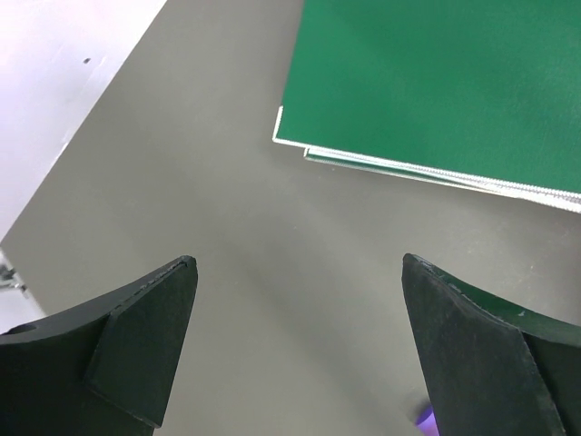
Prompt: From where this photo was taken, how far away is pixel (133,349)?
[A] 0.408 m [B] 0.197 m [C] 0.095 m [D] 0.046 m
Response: C

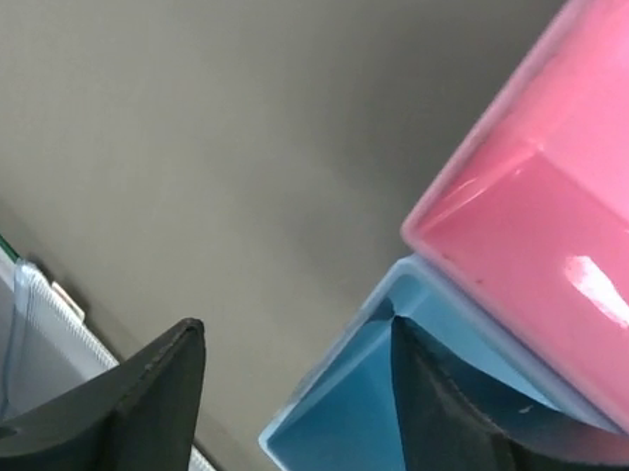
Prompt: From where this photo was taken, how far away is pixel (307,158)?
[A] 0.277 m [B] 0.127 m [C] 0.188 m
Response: C

